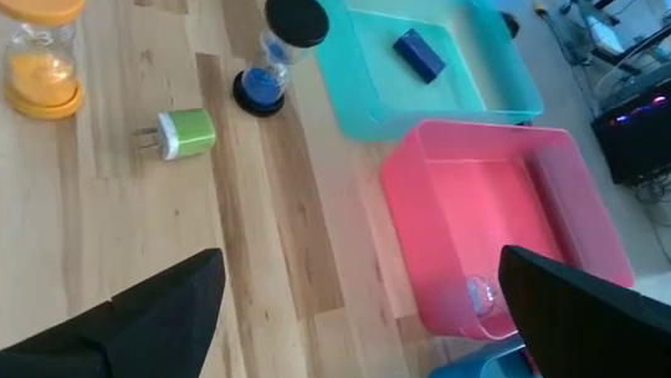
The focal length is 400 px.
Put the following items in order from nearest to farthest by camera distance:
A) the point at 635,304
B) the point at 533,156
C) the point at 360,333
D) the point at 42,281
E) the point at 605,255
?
the point at 635,304 → the point at 42,281 → the point at 360,333 → the point at 605,255 → the point at 533,156

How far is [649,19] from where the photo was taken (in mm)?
3675

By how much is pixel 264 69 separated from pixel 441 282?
0.731 ft

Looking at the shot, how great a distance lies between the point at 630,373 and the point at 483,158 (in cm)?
43.8

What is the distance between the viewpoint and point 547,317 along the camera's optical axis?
8.7cm

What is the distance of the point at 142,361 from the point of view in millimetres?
67

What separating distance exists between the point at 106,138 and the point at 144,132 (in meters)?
0.026

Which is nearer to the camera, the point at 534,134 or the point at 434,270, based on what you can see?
the point at 434,270

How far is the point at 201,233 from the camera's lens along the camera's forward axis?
0.945ft

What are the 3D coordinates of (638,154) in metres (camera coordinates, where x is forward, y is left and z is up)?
(2.578, -1.949, 0.219)

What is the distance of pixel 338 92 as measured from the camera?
0.388 metres

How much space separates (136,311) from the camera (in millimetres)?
68

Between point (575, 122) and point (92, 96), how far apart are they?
118.64 inches

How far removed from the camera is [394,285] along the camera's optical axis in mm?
354

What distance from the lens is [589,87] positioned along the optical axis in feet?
9.847

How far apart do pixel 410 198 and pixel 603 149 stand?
3.012 metres

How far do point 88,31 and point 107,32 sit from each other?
0.041ft

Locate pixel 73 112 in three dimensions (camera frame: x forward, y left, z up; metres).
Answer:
(0.275, 0.181, 0.053)

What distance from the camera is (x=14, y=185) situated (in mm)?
241

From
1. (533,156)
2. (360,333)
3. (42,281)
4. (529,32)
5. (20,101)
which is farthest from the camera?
(529,32)

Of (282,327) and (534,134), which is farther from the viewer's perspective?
(534,134)

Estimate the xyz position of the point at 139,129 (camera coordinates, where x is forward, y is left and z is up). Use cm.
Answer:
(29.3, 14.4, 4.3)

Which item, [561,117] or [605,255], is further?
[561,117]
